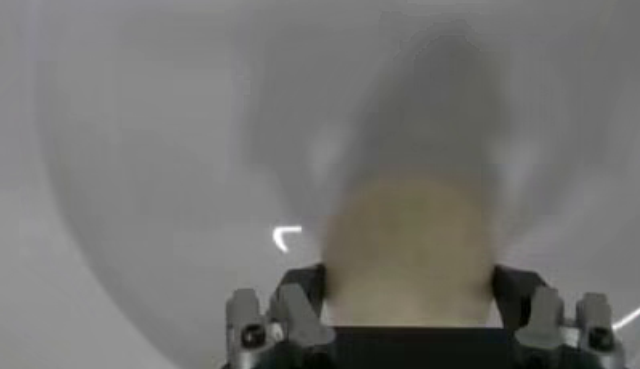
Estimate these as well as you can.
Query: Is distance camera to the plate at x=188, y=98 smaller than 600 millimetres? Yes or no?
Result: Yes
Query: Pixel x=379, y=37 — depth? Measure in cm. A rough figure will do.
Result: ~24 centimetres
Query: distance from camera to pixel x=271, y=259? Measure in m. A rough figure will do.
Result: ~0.26 metres
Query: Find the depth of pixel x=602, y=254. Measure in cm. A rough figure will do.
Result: ~24 centimetres
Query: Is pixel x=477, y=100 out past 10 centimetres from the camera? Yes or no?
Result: Yes
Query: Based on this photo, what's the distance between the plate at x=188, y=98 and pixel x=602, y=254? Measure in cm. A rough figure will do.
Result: ~21 centimetres
